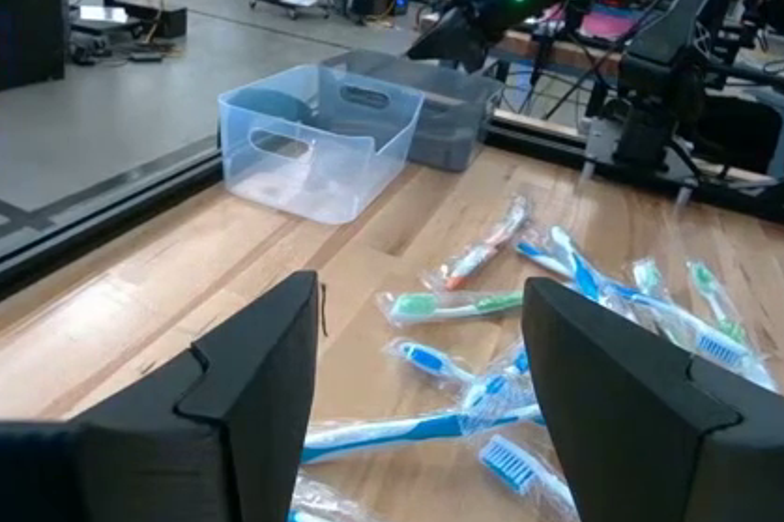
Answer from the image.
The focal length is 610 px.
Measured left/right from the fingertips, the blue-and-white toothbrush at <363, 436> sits 0.014 m to the left.
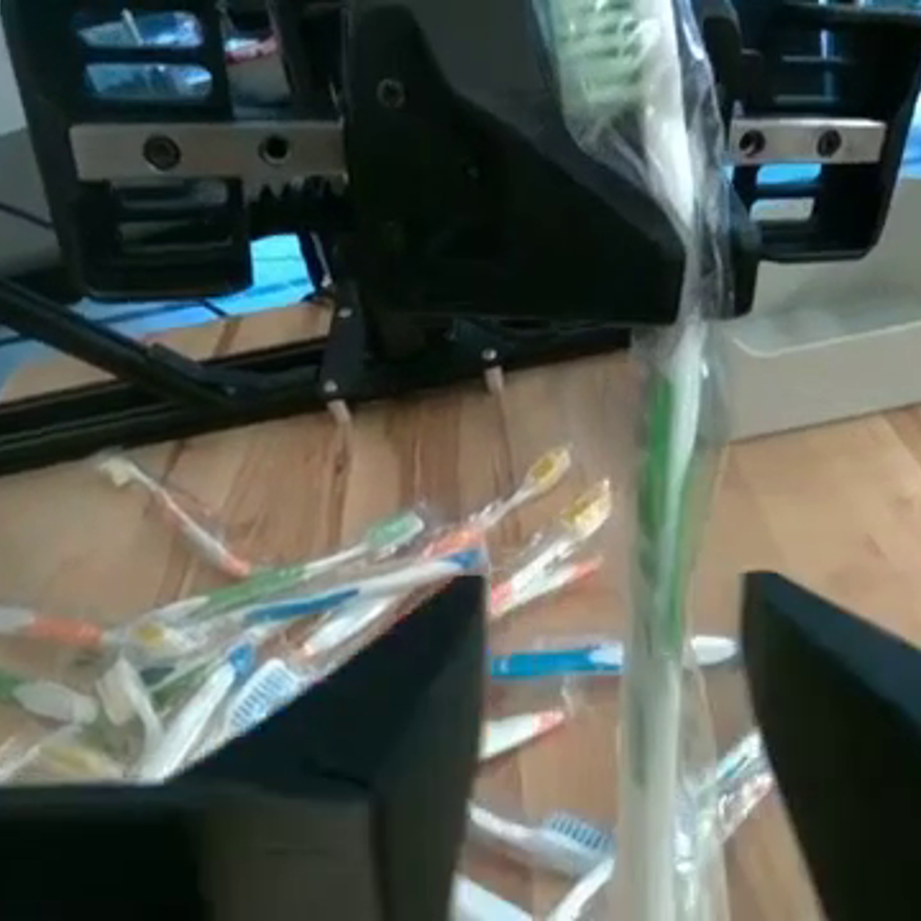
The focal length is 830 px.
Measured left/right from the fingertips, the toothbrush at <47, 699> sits 0.239 m to the left.
